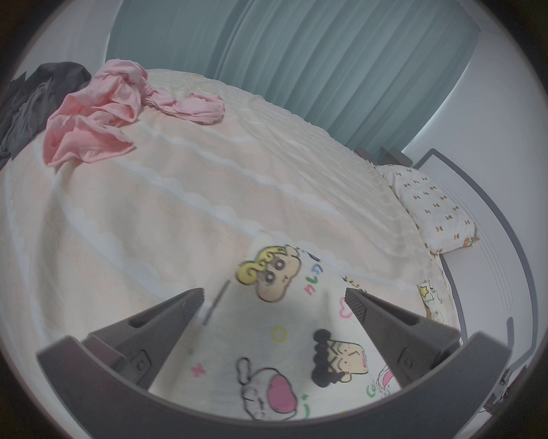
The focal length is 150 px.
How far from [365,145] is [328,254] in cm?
145.8

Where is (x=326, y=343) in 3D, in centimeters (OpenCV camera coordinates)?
(4.1, 9.5, 8.9)

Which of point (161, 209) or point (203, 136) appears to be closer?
point (161, 209)

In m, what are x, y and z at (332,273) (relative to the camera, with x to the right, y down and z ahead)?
(0.060, 0.055, 0.138)

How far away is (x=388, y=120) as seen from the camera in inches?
36.17

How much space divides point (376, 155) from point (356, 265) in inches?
59.91

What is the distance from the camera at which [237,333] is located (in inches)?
2.94

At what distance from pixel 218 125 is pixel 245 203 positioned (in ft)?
0.651

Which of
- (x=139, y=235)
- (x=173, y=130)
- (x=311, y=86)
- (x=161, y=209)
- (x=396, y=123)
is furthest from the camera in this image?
(x=396, y=123)

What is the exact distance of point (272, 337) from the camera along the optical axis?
0.080 meters

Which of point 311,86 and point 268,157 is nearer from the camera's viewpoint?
point 268,157

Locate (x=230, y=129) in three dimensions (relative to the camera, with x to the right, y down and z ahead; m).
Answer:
(-0.079, -0.166, 0.243)

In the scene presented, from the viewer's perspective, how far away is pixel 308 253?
5.53 inches

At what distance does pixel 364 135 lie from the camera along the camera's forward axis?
3.495ft

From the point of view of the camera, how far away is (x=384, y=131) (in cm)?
100.3

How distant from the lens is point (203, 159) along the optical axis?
6.42 inches

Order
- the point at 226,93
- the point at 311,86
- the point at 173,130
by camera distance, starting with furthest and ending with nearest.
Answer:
the point at 311,86, the point at 226,93, the point at 173,130

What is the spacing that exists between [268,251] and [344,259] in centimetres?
9.6

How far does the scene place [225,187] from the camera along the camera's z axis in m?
0.149

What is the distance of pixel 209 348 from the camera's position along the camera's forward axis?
0.203ft

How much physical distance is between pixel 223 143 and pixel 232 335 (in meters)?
0.235

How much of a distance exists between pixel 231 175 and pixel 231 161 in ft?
0.097
